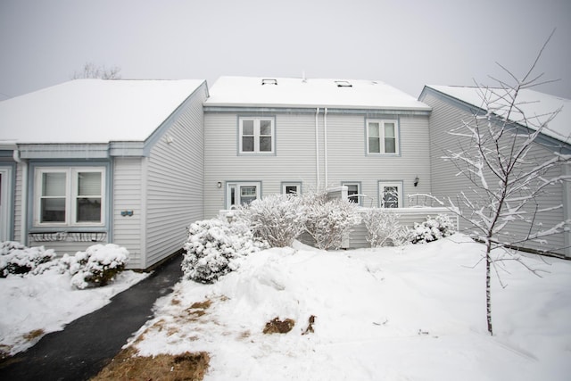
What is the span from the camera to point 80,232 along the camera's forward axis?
259 inches

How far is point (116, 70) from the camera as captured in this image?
2045cm

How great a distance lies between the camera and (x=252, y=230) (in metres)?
6.65

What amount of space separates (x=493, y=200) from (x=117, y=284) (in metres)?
7.29

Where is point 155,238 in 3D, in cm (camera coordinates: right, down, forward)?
(-369, 137, 722)

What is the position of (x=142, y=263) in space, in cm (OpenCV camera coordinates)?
(-371, 189, 657)

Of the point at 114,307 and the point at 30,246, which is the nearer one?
the point at 114,307

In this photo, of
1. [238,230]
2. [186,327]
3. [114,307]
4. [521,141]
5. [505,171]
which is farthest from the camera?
[521,141]

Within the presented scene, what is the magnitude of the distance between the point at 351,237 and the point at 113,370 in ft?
21.6

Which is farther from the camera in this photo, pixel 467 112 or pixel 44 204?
pixel 467 112

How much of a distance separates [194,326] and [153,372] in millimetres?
991

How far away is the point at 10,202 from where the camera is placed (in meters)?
6.62

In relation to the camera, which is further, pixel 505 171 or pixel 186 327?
pixel 186 327

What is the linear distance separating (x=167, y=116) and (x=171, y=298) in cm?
526

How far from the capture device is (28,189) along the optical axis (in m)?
6.59

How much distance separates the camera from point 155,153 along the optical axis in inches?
282

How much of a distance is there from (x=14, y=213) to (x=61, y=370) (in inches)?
237

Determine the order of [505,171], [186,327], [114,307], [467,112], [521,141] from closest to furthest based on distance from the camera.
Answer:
1. [505,171]
2. [186,327]
3. [114,307]
4. [521,141]
5. [467,112]

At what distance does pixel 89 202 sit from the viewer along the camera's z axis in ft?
22.0

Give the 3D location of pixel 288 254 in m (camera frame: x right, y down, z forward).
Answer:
(0.07, 1.39, 5.48)

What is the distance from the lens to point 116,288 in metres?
5.48

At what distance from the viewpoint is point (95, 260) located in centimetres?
539

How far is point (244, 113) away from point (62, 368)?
10.6m
